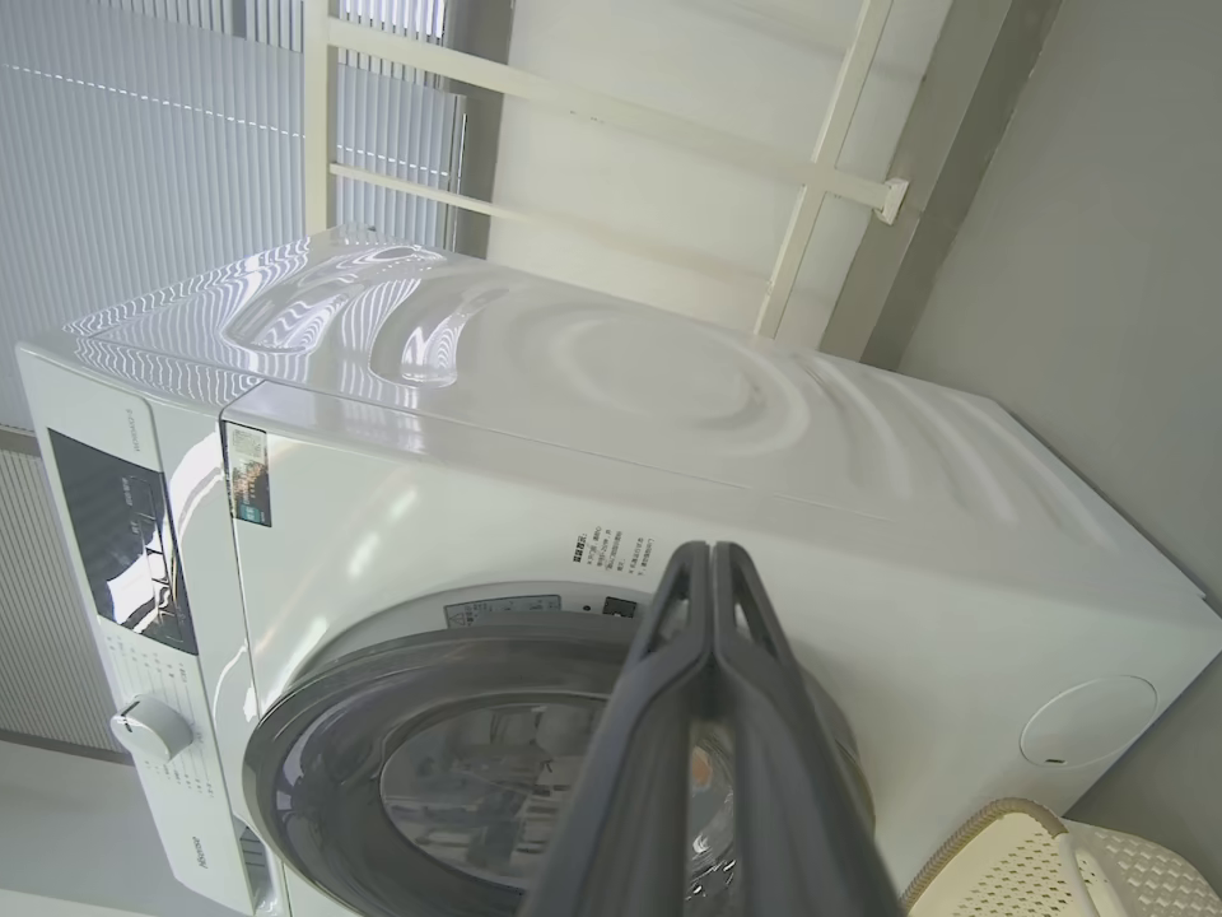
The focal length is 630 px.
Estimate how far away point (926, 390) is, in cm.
69.1
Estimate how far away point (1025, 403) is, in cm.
71.8
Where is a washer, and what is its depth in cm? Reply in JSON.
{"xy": [395, 447], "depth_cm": 34.2}
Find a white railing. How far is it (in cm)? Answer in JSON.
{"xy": [332, 33], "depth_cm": 88.0}
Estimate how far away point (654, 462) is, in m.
0.40
